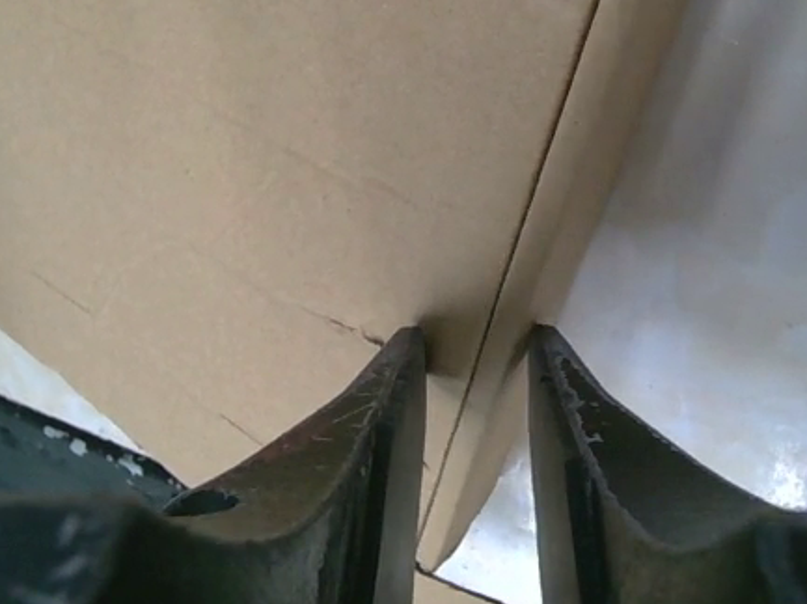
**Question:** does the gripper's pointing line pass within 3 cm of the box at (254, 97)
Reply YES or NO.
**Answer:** NO

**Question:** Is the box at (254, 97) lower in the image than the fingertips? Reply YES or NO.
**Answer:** NO.

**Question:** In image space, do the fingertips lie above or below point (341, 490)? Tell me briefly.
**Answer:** The fingertips appear above point (341, 490) in the photo.

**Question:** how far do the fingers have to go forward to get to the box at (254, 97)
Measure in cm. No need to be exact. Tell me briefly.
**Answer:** The box at (254, 97): 3 cm.

